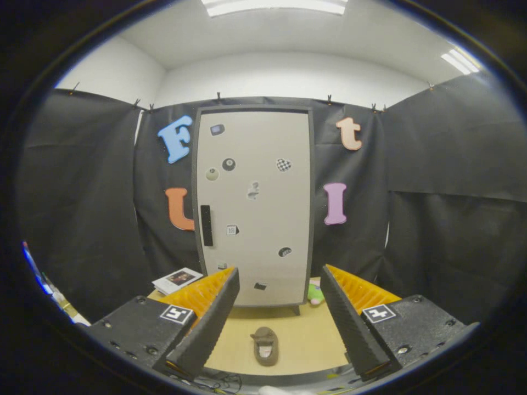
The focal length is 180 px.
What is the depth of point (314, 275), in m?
1.25
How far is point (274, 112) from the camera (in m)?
0.53
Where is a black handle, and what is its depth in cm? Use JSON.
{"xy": [207, 225], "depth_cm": 54.7}
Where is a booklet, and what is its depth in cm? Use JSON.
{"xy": [178, 280], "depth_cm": 76.0}
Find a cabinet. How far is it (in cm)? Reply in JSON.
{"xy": [254, 206], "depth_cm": 55.5}
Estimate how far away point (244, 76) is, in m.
1.05
